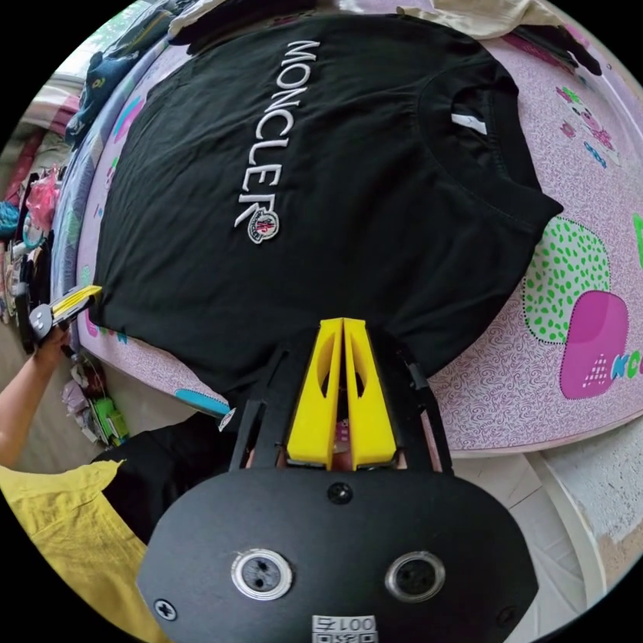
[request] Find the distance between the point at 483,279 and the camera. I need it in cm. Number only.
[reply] 15
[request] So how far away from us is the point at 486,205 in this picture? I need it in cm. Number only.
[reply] 14
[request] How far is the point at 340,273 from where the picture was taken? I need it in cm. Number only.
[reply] 19
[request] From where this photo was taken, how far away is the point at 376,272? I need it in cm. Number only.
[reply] 18
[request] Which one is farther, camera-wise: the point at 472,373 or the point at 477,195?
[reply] point at 472,373
